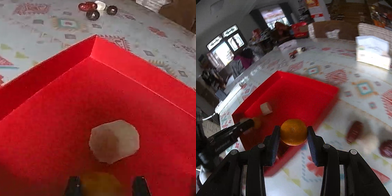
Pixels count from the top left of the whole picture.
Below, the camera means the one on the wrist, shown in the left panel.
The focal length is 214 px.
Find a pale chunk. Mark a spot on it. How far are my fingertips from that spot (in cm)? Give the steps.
Where the fingertips would meet: at (107, 182), depth ≈ 13.1 cm
Pale chunk: at (114, 140), depth ≈ 16.0 cm
Forward = object depth − fingertip depth = 16.0 − 13.1 = 2.9 cm
Right of the fingertips ≈ 0.5 cm
Down from the fingertips ≈ -2.4 cm
Straight-line distance = √(forward² + right² + down²) = √(2.9² + 0.5² + (-2.4)²) = 3.8 cm
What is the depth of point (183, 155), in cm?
21.4
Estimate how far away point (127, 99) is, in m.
0.244
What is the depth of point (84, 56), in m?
0.263
